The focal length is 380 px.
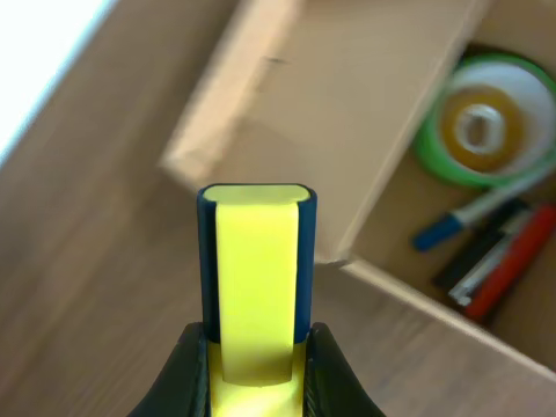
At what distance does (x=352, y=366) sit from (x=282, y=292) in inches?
11.18

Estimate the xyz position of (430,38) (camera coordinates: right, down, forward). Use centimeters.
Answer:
(9.5, -10.6, 23.9)

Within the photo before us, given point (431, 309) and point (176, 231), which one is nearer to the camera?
point (431, 309)

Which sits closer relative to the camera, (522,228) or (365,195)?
(365,195)

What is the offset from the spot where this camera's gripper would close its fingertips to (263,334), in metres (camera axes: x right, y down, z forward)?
(0.002, -0.007, -0.015)

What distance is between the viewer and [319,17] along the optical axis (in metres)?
0.29

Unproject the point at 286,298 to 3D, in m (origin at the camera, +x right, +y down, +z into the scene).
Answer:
(0.002, 0.019, 0.078)

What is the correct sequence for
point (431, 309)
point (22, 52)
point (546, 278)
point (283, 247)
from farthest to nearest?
point (22, 52)
point (546, 278)
point (431, 309)
point (283, 247)

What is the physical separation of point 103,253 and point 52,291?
68mm

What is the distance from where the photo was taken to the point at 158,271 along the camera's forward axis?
0.35 metres

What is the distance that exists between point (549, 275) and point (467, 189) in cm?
8.5

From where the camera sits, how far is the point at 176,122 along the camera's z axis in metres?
0.35

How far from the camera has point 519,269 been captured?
0.29 metres

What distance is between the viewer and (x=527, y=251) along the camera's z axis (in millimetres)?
293

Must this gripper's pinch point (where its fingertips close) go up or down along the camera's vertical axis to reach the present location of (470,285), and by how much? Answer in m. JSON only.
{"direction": "down", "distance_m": 0.027}

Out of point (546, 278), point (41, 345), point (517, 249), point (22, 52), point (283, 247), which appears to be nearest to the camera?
point (283, 247)

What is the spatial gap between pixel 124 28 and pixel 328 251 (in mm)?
301

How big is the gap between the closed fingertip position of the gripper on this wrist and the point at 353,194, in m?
0.16

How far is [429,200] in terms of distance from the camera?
0.32 m

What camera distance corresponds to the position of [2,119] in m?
0.35

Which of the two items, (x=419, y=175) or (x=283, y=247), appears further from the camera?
(x=419, y=175)

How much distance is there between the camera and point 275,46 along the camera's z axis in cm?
30.1

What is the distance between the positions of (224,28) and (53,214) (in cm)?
24.7

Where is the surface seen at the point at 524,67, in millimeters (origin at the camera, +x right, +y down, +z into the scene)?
(171, -98, 268)

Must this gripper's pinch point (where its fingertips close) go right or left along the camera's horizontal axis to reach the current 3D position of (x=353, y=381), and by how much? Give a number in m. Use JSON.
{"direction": "right", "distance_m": 0.019}

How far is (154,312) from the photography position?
0.35 m

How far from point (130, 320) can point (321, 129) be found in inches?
9.93
